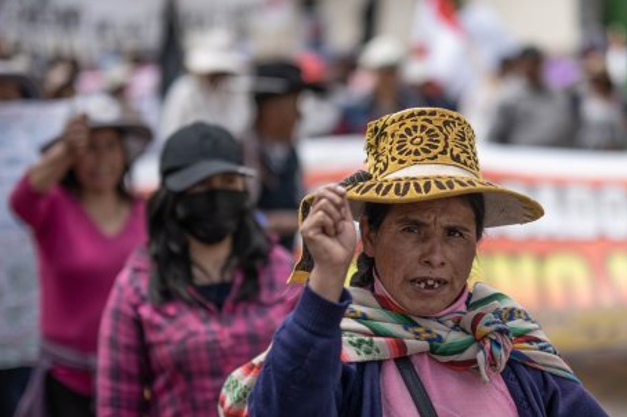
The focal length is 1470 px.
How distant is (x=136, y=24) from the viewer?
1130 cm

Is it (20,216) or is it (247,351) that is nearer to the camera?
(247,351)

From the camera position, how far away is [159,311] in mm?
4108

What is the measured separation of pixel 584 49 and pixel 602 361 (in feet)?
19.5

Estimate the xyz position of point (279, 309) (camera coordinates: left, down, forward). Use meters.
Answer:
(0.10, 0.29, 4.19)

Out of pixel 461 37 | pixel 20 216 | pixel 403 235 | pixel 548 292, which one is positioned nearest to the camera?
pixel 403 235

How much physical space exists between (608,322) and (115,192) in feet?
13.8

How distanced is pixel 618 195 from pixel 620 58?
7.06m

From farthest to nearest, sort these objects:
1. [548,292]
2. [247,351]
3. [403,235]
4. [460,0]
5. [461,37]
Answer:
[460,0] > [461,37] > [548,292] > [247,351] > [403,235]

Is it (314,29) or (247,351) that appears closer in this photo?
(247,351)

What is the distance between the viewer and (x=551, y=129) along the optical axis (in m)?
11.5

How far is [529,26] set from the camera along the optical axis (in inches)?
743

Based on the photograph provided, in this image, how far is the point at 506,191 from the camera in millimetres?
2878

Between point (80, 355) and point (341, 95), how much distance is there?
10.1m

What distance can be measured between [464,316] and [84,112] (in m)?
2.86

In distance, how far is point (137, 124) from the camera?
559 centimetres

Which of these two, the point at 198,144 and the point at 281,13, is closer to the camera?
the point at 198,144

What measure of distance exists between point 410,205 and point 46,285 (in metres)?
2.92

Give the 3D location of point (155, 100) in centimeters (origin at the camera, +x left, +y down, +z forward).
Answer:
(174, -119, 1620)

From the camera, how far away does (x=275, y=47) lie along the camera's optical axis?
13.1 m

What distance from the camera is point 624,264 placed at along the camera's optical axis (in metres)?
9.07

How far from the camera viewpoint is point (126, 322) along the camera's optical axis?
4.13 metres

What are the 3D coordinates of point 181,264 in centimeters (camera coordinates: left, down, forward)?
(38, 16, 421)
